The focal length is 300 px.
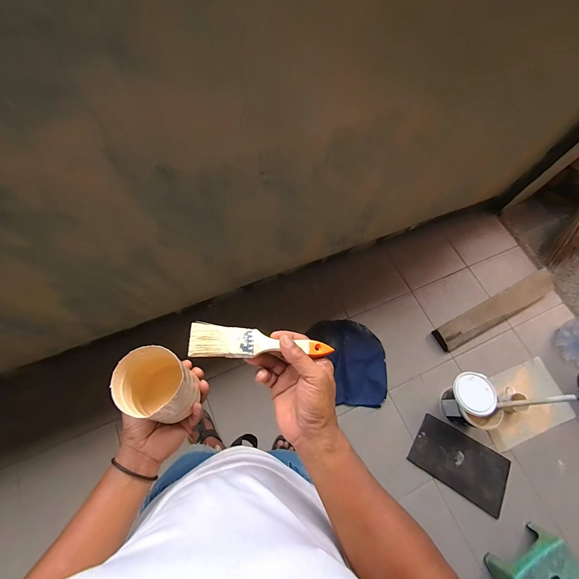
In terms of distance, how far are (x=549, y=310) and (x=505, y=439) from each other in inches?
28.82

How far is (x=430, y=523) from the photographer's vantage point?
1.225m

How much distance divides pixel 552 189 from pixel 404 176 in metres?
1.283

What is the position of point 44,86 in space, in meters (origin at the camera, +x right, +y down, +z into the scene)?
(-0.405, -0.335, 0.493)

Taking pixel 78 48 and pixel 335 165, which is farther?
pixel 335 165

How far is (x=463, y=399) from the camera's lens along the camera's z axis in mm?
1247

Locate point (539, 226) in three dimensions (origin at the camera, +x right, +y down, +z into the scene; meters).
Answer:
(1.457, -0.367, 1.738)

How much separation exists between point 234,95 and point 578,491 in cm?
199.5

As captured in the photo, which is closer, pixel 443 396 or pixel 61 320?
pixel 61 320

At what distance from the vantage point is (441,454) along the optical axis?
1318 mm

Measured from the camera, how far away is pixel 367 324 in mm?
1536

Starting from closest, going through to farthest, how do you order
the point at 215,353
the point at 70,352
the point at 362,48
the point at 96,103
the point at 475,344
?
the point at 215,353
the point at 96,103
the point at 362,48
the point at 70,352
the point at 475,344

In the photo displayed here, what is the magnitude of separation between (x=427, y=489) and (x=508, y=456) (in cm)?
41.7

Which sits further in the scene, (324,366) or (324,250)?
(324,250)

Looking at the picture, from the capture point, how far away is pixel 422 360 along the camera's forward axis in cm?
147.2

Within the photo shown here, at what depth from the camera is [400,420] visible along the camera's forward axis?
53.74 inches

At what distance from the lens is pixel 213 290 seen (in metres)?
1.402

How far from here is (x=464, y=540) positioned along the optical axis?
3.966 ft

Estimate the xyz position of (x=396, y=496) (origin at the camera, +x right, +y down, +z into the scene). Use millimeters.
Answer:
(453, 876, 1263)

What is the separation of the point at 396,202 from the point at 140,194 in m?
1.082

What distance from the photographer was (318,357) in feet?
1.281

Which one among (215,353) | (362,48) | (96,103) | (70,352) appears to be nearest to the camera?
(215,353)

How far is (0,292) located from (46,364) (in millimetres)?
518
